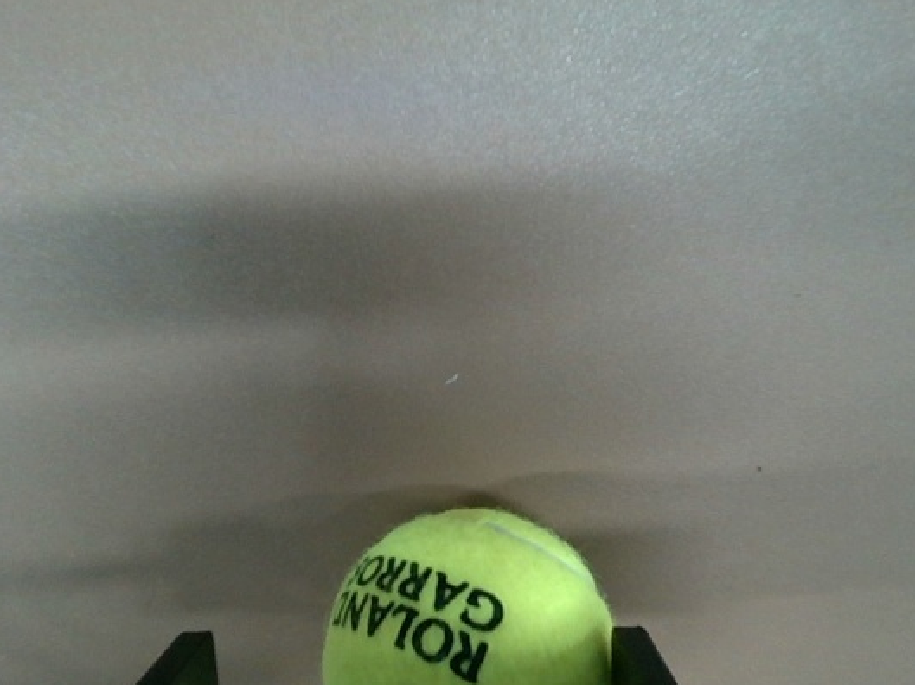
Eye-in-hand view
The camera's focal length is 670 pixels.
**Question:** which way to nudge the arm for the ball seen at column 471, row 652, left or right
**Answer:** right

